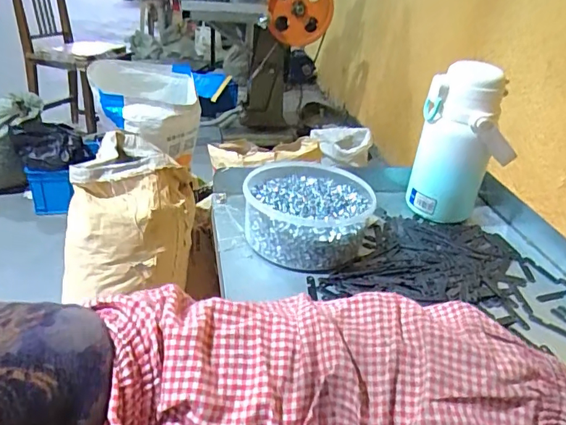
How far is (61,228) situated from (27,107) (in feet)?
1.765

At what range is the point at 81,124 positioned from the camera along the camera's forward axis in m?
2.700

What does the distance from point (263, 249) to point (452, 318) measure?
0.276 meters

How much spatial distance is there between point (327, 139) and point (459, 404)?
2.196m

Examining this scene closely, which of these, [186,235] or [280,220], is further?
[186,235]

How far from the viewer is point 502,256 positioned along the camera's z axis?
0.593 m

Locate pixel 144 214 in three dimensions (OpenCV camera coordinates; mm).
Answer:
(-344, 5, 1201)

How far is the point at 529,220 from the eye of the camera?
2.094 ft

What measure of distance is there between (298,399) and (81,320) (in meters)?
0.117

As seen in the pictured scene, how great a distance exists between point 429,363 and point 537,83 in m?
1.687

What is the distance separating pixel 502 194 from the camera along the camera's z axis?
71.0 cm

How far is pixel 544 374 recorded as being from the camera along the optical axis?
0.874 ft

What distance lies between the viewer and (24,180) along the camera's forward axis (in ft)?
6.672

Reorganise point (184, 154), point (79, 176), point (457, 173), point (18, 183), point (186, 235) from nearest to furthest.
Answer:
point (457, 173)
point (79, 176)
point (186, 235)
point (184, 154)
point (18, 183)

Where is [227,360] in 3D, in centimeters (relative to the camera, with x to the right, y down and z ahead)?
(-2.9, 7.7, 25.3)

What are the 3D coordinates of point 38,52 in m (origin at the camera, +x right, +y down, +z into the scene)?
(-1.239, -0.809, 2.460)

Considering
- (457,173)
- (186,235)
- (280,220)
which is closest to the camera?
(280,220)

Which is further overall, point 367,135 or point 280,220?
point 367,135

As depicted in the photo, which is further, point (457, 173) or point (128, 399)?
point (457, 173)

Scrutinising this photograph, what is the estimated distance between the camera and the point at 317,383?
25.6 centimetres

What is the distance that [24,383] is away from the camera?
0.205 m

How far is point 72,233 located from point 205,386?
41.69 inches

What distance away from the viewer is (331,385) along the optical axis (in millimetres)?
255
